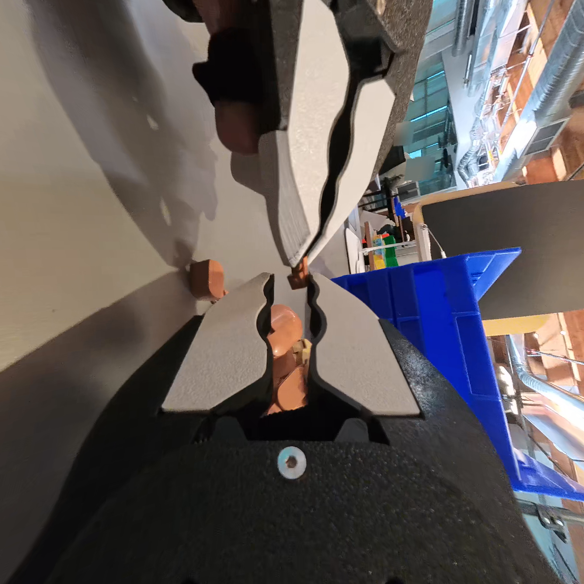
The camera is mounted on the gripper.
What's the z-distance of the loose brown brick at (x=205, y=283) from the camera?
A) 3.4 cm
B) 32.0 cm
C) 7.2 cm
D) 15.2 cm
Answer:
D) 15.2 cm
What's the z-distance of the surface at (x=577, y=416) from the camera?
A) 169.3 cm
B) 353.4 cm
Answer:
B) 353.4 cm
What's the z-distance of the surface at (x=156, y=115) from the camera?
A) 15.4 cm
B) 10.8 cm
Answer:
A) 15.4 cm
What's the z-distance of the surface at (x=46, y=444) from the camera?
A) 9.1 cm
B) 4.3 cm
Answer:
A) 9.1 cm
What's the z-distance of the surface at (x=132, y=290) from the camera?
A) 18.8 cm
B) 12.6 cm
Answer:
B) 12.6 cm
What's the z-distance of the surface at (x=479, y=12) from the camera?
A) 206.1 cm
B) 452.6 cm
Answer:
B) 452.6 cm
